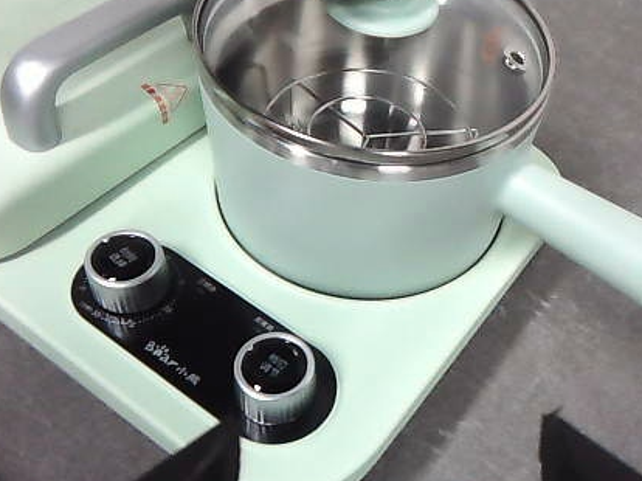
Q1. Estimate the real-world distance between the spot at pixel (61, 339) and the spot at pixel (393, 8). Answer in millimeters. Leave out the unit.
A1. 198

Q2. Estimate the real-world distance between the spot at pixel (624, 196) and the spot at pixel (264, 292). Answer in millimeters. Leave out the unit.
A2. 270

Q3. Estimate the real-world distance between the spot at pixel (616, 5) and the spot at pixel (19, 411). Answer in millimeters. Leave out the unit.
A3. 564

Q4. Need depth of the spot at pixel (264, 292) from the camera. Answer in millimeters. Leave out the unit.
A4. 334

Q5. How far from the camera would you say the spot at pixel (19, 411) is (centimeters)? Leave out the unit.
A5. 35.1

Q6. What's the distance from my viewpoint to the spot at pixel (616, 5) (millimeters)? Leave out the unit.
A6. 612

